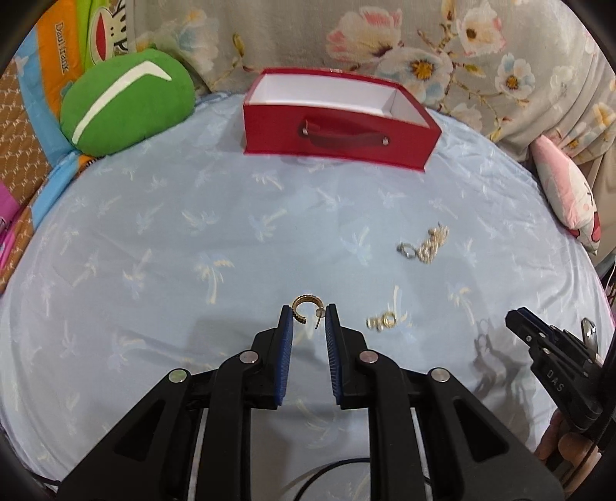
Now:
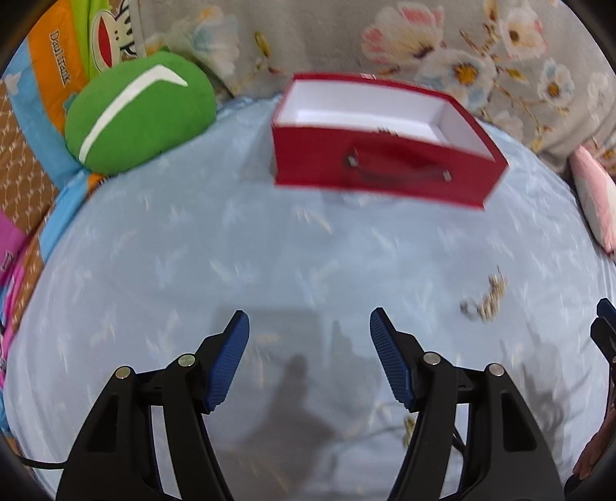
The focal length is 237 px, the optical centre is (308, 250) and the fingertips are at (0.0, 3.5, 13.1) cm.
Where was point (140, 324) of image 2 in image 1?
[118, 261]
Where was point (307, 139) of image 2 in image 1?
[268, 114]
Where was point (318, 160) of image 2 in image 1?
[277, 132]
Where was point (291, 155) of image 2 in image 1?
[257, 128]
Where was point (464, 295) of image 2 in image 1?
[401, 240]
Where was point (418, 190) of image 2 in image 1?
[363, 155]
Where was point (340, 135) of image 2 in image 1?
[295, 111]
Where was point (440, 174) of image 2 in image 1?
[380, 140]
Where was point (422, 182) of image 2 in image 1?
[365, 146]
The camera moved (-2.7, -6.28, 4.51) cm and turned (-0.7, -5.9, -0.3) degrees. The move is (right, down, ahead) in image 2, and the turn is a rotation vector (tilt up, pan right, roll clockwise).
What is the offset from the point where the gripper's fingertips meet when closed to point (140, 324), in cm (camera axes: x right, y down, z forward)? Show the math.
In image 1: (118, 261)
Lens distortion: too large to triangulate
Depth by eye ≈ 18.1 cm
Right of the camera ≈ -16.4 cm
Down from the camera ≈ 7.3 cm
Offset = (right, down, depth) - fingertips = (-16.4, 7.3, 18.1) - (0.0, 3.5, 13.1) = (-16.4, 3.8, 5.0) cm
Would the fingertips close on that exact spot? no
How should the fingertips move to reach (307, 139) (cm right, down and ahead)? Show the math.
In image 1: (268, 114)
Lens distortion: too large to triangulate
Depth by eye ≈ 24.8 cm
Right of the camera ≈ -0.1 cm
Down from the camera ≈ -12.5 cm
Offset = (right, down, depth) - fingertips = (-0.1, -12.5, 24.8) - (0.0, 3.5, 13.1) = (-0.1, -16.0, 11.7) cm
Would the fingertips close on that exact spot? no
